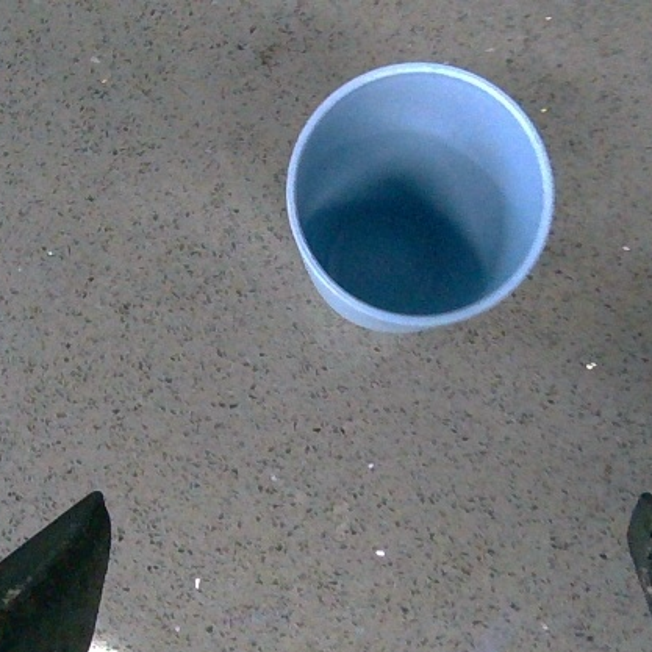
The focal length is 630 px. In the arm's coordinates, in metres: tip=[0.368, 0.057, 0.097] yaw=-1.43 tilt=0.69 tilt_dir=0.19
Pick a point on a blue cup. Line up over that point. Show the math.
Blue cup: pixel (421, 188)
Spot straight below the gripper: (332, 499)
Error right in the picture ≈ 0.033 m
Error up in the picture ≈ 0.128 m
Picture right, in the arm's axes = (cos(yaw), sin(yaw)) = (cos(-1.43), sin(-1.43)) = (0.140, -0.990)
Picture up, in the arm's axes = (-sin(yaw), cos(yaw)) = (0.990, 0.140)
Move = error right * picture right + error up * picture up = 0.033 * (0.140, -0.990) + 0.128 * (0.990, 0.140) = (0.131, -0.015) m
New position = tip + move = (0.368, 0.057) + (0.131, -0.015) = (0.499, 0.042) m
Distance to move = sqrt(0.131^2 + (-0.015)^2) = 0.132 m
Lined up already (within 0.02 m)? 0.132 >= 0.02, so no
